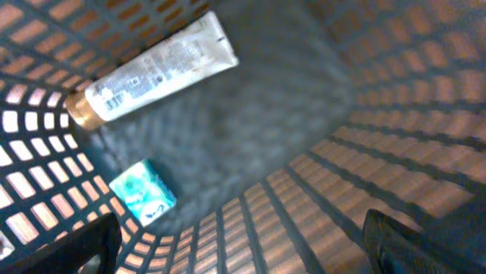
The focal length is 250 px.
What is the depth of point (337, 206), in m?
0.221
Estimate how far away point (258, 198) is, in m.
0.316
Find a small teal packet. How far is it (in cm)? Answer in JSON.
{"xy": [139, 187], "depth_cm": 31.8}
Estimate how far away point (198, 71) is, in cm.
32.5
